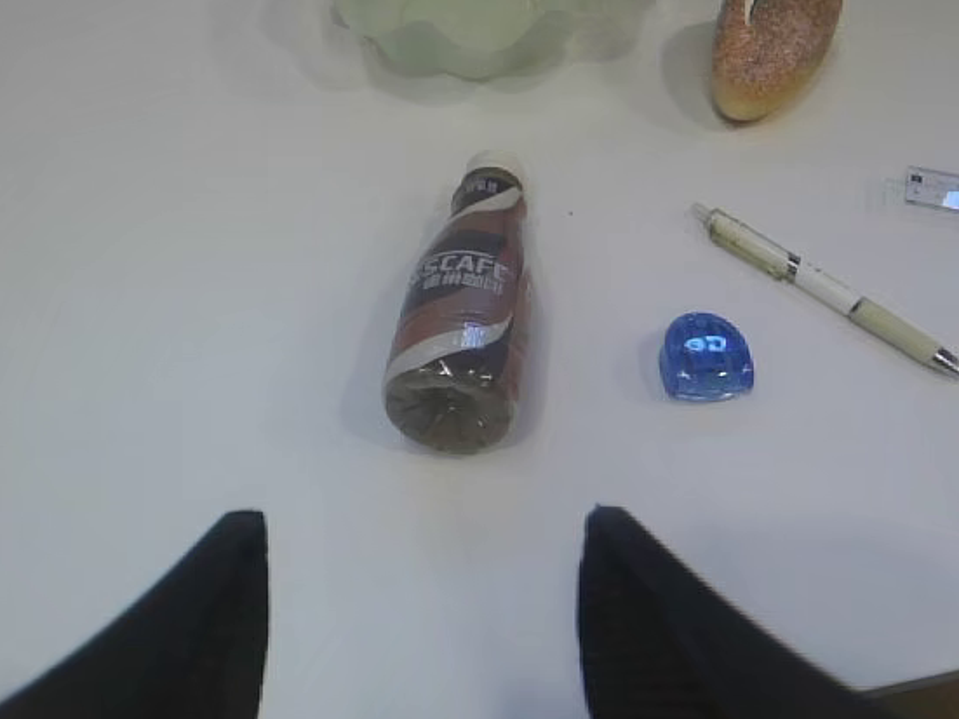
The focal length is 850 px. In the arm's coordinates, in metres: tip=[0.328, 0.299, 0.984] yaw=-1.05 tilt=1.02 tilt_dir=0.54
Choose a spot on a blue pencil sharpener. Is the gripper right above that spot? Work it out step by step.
Blue pencil sharpener: at (705, 354)
Spot straight below the gripper: below the picture
Offset right in the picture ≈ 0.121 m
Offset up in the picture ≈ 0.177 m
Picture right, in the arm's axes = (cos(yaw), sin(yaw)) = (cos(-1.05), sin(-1.05)) = (0.498, -0.867)
Picture up, in the arm's axes = (-sin(yaw), cos(yaw)) = (0.867, 0.498)
Move = offset right × picture right + offset up × picture up = 0.121 × (0.498, -0.867) + 0.177 × (0.867, 0.498) = (0.214, -0.017) m
New position = tip + move = (0.328, 0.299) + (0.214, -0.017) = (0.542, 0.282) m
Length of the move = √(0.214² + (-0.017)²) = 0.215 m
Lined up (within 0.02 m)? 0.215 ≥ 0.02, so no
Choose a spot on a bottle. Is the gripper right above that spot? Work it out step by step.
Bottle: at (453, 368)
Spot straight below the gripper: below the picture
Offset right in the picture ≈ 0.010 m
Offset up in the picture ≈ 0.144 m
Picture right, in the arm's axes = (cos(yaw), sin(yaw)) = (cos(-1.05), sin(-1.05)) = (0.498, -0.867)
Picture up, in the arm's axes = (-sin(yaw), cos(yaw)) = (0.867, 0.498)
Move = offset right × picture right + offset up × picture up = 0.010 × (0.498, -0.867) + 0.144 × (0.867, 0.498) = (0.130, 0.063) m
New position = tip + move = (0.328, 0.299) + (0.130, 0.063) = (0.458, 0.362) m
Length of the move = √(0.130² + 0.063²) = 0.144 m
Lined up (within 0.02 m)? 0.144 ≥ 0.02, so no
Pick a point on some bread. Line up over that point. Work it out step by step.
Bread: at (778, 20)
Spot straight below the gripper: below the picture
Offset right in the picture ≈ 0.186 m
Offset up in the picture ≈ 0.367 m
Picture right, in the arm's axes = (cos(yaw), sin(yaw)) = (cos(-1.05), sin(-1.05)) = (0.498, -0.867)
Picture up, in the arm's axes = (-sin(yaw), cos(yaw)) = (0.867, 0.498)
Move = offset right × picture right + offset up × picture up = 0.186 × (0.498, -0.867) + 0.367 × (0.867, 0.498) = (0.411, 0.022) m
New position = tip + move = (0.328, 0.299) + (0.411, 0.022) = (0.739, 0.321) m
Length of the move = √(0.411² + 0.022²) = 0.412 m
Lined up before moving (within 0.02 m)? 0.412 ≥ 0.02, so no
